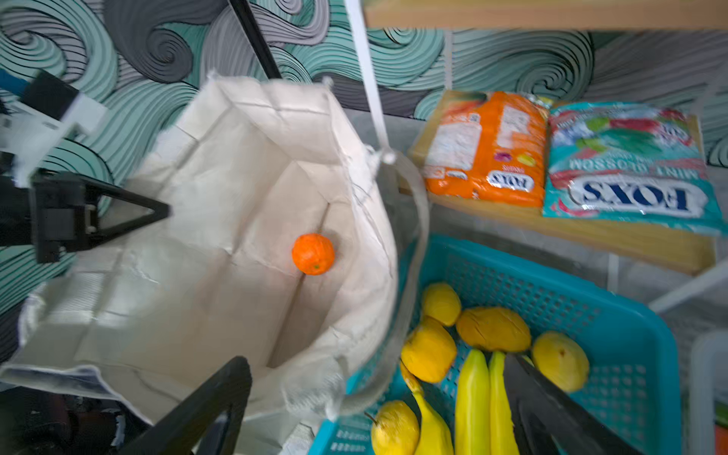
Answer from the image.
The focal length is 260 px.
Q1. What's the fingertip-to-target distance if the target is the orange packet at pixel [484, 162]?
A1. 25.4 centimeters.

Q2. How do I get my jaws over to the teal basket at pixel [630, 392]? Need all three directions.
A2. 24.1 centimeters right / 15.1 centimeters down / 8.1 centimeters forward.

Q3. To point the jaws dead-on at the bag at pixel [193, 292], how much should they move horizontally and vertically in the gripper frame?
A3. 22.7 centimeters left / 13.3 centimeters down.

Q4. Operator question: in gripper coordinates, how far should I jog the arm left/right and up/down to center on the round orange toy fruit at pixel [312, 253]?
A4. 9.5 centimeters left / 14.0 centimeters down.

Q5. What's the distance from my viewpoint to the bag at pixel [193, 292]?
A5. 32.5 centimeters.

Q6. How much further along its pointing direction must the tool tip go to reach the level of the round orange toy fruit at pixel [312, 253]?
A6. 29.1 centimeters.

